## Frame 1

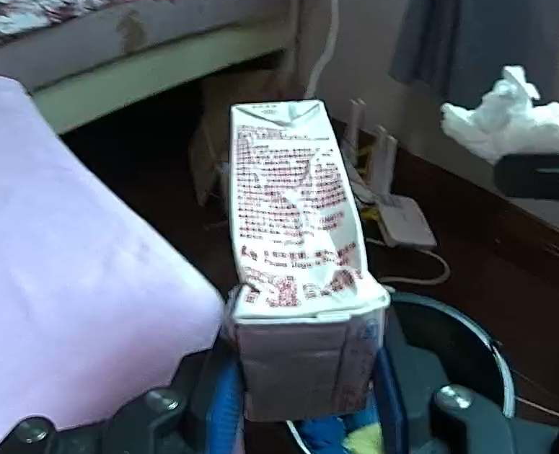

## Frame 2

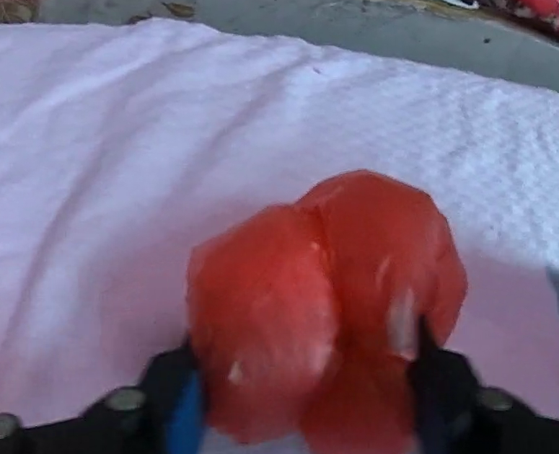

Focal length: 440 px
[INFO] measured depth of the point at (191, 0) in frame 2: 0.282 meters
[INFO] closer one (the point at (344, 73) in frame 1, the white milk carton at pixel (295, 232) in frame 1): the white milk carton at pixel (295, 232) in frame 1
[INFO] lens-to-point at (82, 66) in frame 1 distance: 0.686 meters
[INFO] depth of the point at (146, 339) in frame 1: 0.220 meters
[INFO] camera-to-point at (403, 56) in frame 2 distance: 0.323 meters
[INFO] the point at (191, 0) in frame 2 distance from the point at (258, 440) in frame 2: 0.286 meters
